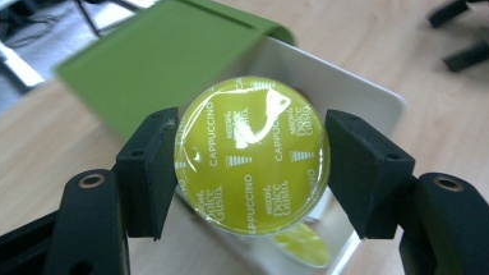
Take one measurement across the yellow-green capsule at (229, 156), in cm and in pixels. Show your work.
True span ≈ 5.1 cm
Opposite edges: (174, 156), (328, 156)
Span in the image = 328 − 174 = 154 px
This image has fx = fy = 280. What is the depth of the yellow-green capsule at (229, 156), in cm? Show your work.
Depth = focal length × true span ÷ span in the image = 280 × 5.1 ÷ 154 = 9.3 cm
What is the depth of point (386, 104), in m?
0.188
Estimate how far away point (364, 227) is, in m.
0.078
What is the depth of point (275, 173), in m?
0.088
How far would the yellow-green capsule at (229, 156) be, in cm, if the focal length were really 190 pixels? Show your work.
Depth = focal length × true span ÷ span in the image = 190 × 5.1 ÷ 154 = 6.3 cm
